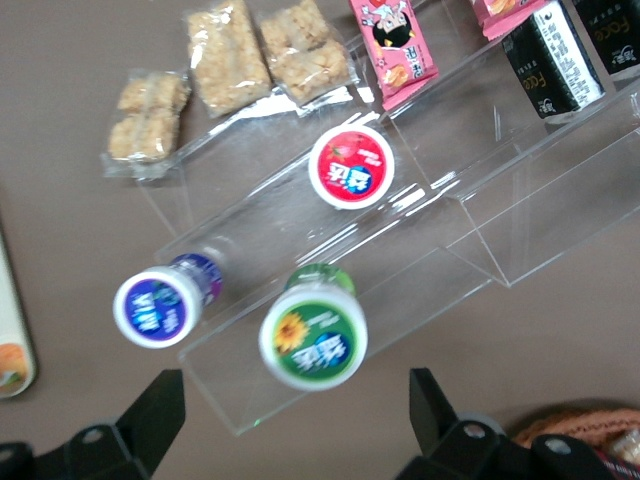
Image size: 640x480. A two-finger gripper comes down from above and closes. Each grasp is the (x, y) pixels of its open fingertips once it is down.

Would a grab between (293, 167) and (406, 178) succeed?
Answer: Yes

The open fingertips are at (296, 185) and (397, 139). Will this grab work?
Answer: Yes

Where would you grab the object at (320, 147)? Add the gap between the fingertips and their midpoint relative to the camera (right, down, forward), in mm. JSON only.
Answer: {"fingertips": [[306, 137], [393, 200]], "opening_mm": 77, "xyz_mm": [18, -51, 277]}

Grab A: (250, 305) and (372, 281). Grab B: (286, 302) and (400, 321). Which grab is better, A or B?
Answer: A

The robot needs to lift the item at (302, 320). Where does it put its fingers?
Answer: [[251, 311], [381, 331]]

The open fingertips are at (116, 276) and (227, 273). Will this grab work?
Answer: Yes

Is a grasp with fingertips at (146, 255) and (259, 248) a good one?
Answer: No

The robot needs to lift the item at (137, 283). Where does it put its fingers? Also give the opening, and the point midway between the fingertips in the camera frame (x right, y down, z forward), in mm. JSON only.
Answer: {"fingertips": [[143, 256], [201, 337]], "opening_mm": 75, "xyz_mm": [-115, 43, 291]}

